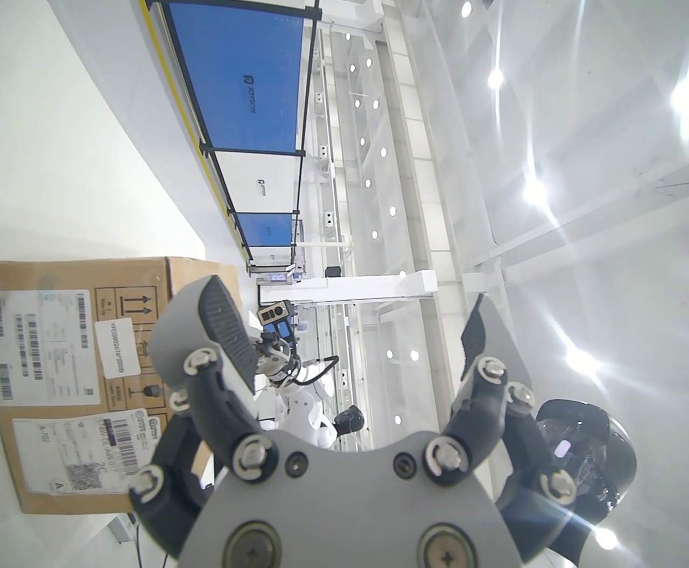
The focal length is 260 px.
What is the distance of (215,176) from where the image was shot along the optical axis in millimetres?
3235

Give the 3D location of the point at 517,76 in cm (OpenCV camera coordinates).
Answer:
(268.8, -338.9, 391.7)

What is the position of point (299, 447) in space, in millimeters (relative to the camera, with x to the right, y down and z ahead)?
(-13, 40, 61)

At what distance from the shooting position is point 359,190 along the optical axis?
7516mm

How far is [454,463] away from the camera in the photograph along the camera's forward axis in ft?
0.186

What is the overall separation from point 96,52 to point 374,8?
6715mm

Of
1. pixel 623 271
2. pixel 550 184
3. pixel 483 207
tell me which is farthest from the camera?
pixel 483 207

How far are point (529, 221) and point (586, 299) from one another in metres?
1.463

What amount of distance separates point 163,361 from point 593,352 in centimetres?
477.4

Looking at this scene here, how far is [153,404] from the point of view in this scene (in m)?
0.217

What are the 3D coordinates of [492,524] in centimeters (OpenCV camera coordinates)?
(2.7, 4.7, 4.7)

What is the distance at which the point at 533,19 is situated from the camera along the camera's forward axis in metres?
3.483

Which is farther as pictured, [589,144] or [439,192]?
[439,192]

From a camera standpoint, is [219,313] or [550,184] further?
[550,184]

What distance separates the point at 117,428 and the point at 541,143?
17.243ft

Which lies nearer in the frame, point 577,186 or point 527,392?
point 527,392

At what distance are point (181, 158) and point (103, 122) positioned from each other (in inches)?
95.69

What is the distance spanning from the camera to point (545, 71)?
3.529 metres

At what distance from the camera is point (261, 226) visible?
4.447 metres

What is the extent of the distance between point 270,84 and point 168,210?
2293mm

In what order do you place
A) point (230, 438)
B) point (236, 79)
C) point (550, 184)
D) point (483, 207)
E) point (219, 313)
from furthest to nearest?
point (483, 207) → point (550, 184) → point (236, 79) → point (219, 313) → point (230, 438)

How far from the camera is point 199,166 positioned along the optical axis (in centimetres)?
270.8

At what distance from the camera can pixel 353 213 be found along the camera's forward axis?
743.4 centimetres
